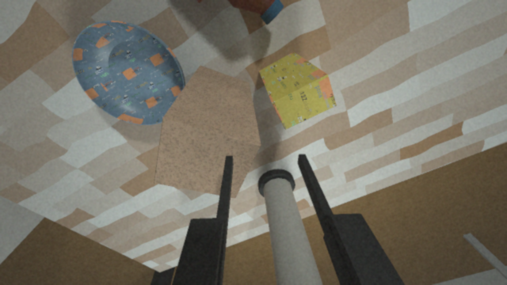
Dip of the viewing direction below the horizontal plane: 56 degrees
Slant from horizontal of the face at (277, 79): 90 degrees
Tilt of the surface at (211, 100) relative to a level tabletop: 90 degrees
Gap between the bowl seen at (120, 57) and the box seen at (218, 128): 1 cm
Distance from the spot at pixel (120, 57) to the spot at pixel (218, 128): 24 cm
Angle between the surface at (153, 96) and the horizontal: 0 degrees
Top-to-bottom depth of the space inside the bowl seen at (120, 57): 4 cm
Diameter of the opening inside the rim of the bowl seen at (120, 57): 14 cm
